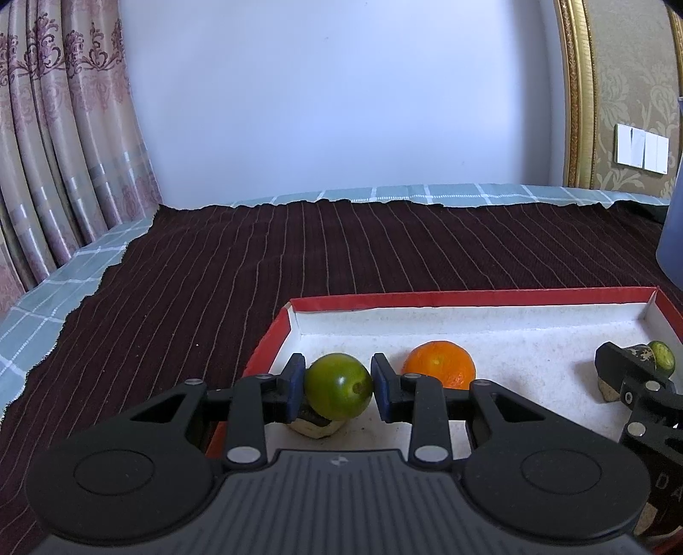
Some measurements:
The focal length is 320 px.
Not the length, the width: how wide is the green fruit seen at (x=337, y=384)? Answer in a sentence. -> I'd estimate 1.1 inches.
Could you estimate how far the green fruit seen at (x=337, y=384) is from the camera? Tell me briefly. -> 5.0 inches, roughly.
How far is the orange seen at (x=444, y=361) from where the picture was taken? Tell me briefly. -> 6.5 inches.
